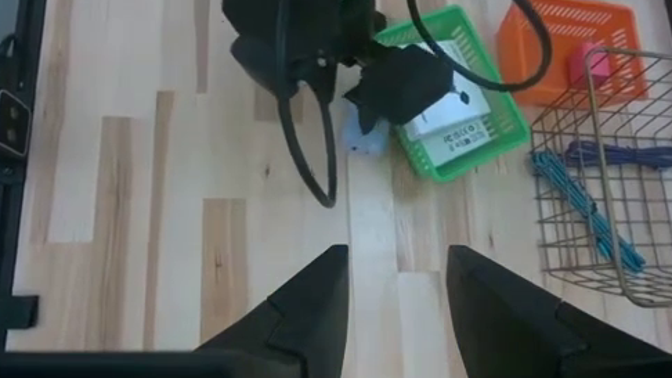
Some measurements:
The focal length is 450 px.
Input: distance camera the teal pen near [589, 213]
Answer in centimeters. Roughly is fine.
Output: 42 centimeters
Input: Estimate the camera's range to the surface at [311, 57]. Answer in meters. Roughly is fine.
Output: 0.29 meters
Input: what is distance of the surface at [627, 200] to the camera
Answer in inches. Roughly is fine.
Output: 19 inches
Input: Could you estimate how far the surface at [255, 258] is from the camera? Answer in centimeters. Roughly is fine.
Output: 40 centimeters
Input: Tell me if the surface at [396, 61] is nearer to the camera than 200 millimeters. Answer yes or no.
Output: No
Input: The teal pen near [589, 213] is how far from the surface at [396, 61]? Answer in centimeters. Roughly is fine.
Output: 26 centimeters
